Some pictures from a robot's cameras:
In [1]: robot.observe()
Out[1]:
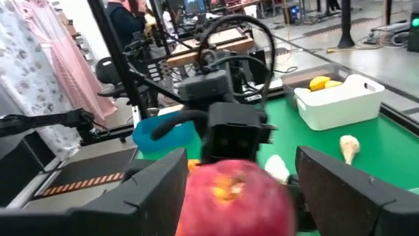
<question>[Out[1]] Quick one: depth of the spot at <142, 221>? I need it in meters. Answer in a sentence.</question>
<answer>The depth of the spot at <142, 221> is 0.06 metres.</answer>
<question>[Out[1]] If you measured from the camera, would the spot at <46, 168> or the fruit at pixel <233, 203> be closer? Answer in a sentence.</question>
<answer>Looking at the spot at <46, 168> and the fruit at pixel <233, 203>, what sits nearer the lens is the fruit at pixel <233, 203>.</answer>
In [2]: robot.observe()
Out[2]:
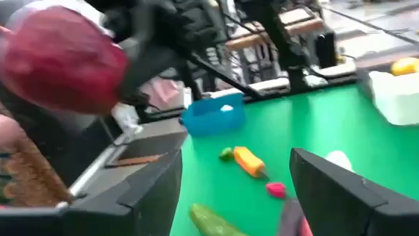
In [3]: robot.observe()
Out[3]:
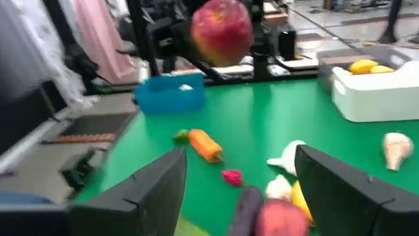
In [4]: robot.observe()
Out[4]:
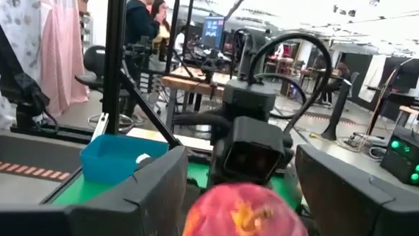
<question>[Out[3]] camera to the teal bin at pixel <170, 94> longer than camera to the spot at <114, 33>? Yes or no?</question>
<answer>no</answer>
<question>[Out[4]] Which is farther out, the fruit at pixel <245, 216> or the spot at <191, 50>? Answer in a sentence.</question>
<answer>Looking at the fruit at pixel <245, 216> and the spot at <191, 50>, the one further back is the spot at <191, 50>.</answer>
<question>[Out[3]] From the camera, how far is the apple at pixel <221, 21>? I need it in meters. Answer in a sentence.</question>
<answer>The camera is separated from the apple at pixel <221, 21> by 0.27 metres.</answer>
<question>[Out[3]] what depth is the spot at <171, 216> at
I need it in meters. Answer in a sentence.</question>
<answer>From the lens, the spot at <171, 216> is about 0.09 metres away.</answer>
